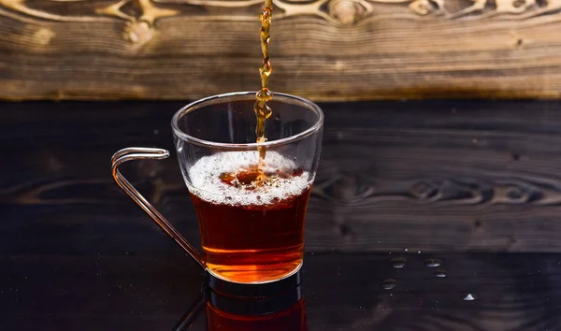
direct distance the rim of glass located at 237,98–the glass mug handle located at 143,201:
3.2 inches
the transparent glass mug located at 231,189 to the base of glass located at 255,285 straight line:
2.4 inches
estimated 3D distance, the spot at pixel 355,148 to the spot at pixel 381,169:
1.7 inches
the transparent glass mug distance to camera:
26.7 inches
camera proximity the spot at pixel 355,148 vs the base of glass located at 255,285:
the base of glass located at 255,285
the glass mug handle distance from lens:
27.4 inches
